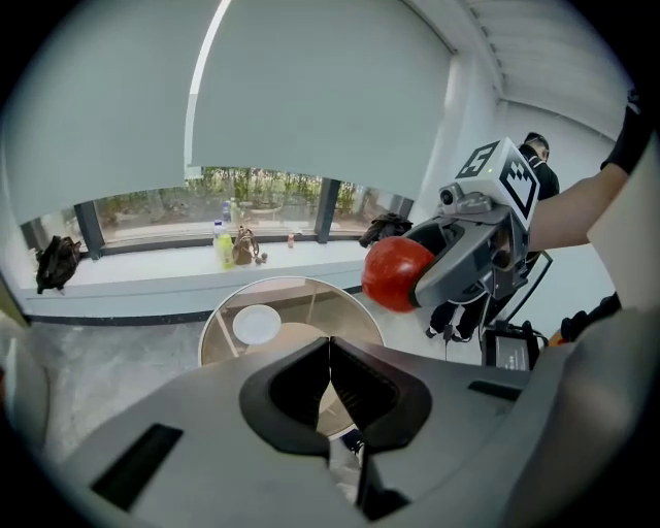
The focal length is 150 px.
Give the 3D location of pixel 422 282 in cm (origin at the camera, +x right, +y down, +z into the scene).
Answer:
(6.6, 1.3, 10.4)

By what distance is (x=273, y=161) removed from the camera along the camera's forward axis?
77.3cm

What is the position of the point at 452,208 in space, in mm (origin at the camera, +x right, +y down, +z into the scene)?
(141, -64, 150)

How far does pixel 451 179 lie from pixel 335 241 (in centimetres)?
128.5

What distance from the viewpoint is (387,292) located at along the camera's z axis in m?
0.13

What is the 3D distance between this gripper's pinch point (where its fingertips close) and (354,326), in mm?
550

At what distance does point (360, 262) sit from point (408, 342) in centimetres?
80.8

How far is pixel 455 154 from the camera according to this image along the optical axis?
3.497 feet

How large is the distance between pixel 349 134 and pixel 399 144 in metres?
0.50

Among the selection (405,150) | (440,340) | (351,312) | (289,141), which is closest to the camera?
(351,312)

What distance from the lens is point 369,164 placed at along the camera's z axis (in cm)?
104.1

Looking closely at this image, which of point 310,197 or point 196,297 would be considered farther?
point 310,197

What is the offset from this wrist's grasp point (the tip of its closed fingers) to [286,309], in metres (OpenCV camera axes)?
(-0.191, 0.133, 0.492)

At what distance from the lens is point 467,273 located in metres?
0.09

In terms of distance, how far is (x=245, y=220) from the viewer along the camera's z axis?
1.08 meters

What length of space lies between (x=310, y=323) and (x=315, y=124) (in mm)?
1074

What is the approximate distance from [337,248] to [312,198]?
0.46 meters

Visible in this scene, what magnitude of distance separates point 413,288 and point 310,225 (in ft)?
4.32

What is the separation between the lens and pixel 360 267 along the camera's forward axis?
130.6 centimetres

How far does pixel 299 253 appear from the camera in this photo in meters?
1.12

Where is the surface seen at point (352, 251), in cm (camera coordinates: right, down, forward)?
(18.0, -11.0, 134.6)

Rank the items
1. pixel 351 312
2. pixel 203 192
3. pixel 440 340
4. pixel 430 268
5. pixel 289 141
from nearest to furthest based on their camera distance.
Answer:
pixel 430 268 → pixel 351 312 → pixel 289 141 → pixel 203 192 → pixel 440 340

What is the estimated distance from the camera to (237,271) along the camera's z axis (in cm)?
80.6

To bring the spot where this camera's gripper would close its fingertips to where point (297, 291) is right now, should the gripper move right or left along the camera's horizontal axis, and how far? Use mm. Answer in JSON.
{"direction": "left", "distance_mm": 165}

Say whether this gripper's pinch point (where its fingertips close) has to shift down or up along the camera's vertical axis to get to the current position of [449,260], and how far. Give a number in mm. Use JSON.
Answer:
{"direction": "up", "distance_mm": 56}
